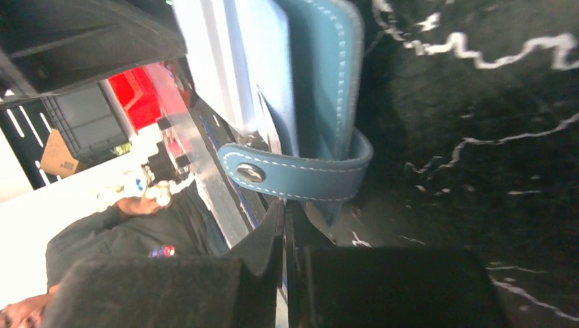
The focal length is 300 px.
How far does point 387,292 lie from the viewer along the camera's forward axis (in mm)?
31

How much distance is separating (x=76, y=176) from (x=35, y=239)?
44.6cm

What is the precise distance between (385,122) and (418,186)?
23 millimetres

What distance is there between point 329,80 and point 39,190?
8.051 ft

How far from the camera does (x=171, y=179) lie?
1.02 metres

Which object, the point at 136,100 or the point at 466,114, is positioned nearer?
the point at 466,114

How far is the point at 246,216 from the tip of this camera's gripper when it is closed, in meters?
0.23

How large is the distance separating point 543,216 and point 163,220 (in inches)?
49.01

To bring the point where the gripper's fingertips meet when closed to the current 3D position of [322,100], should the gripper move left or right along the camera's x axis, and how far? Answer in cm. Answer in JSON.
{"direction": "right", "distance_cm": 1.9}

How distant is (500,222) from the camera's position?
0.246 feet

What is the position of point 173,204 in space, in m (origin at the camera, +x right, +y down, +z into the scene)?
(-0.473, 0.153, 1.201)

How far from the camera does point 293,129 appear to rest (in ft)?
0.38

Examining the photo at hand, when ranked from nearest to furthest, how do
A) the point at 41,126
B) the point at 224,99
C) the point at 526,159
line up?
the point at 526,159 < the point at 224,99 < the point at 41,126

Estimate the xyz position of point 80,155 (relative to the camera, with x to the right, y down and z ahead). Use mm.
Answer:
(-1432, -80, 2001)

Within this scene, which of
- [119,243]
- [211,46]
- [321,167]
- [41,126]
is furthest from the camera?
[41,126]

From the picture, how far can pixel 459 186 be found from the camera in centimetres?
8.1

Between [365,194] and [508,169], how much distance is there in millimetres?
60

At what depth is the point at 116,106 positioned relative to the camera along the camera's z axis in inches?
78.57

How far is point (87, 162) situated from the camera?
209.1cm

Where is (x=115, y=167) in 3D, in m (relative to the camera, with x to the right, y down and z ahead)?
(-1.192, 0.004, 2.002)

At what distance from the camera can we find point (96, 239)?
107.7 cm

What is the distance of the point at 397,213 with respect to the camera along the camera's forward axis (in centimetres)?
11.1

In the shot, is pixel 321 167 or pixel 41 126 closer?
pixel 321 167

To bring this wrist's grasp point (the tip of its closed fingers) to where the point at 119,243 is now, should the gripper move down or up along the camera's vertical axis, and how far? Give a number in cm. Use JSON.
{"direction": "down", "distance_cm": 26.7}

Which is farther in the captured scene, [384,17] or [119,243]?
[119,243]

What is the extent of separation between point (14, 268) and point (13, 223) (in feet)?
1.00

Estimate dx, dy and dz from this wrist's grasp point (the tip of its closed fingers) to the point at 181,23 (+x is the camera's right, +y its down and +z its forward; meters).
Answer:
(-0.052, -0.097, 0.013)
